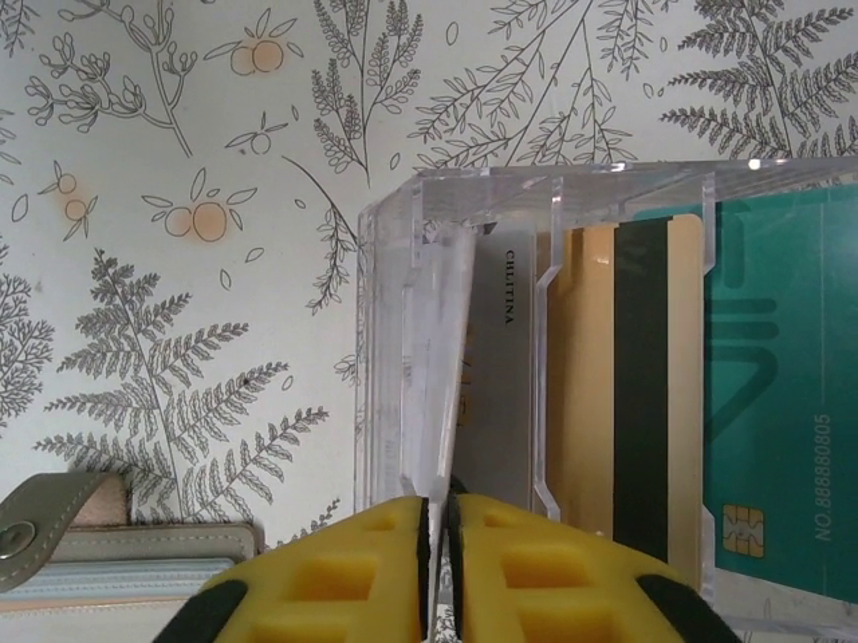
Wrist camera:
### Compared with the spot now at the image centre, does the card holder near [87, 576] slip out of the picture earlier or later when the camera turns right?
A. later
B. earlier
B

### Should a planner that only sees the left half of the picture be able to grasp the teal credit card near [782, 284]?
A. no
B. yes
A

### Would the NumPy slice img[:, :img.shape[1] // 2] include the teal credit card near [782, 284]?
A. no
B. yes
A

